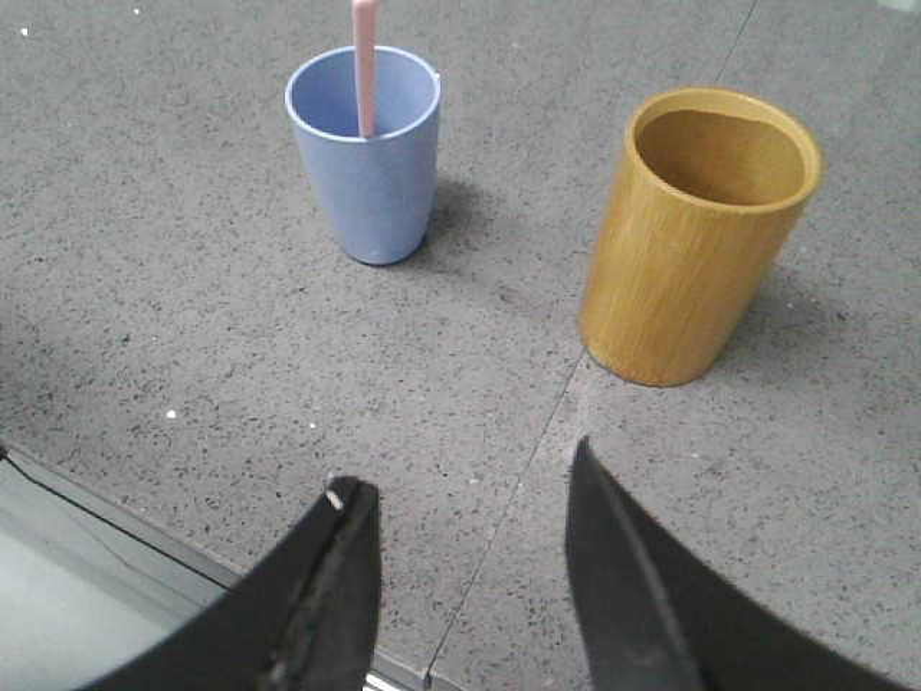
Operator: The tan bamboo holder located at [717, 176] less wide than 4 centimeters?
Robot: Nope.
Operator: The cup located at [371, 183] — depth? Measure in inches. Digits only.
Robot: 14.2
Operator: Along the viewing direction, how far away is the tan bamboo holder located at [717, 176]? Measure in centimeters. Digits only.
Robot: 35.1
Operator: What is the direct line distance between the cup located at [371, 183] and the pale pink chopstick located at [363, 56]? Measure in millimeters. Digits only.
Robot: 84
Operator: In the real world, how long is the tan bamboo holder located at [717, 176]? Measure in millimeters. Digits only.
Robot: 147
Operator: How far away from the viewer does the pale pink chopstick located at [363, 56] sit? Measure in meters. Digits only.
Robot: 0.284
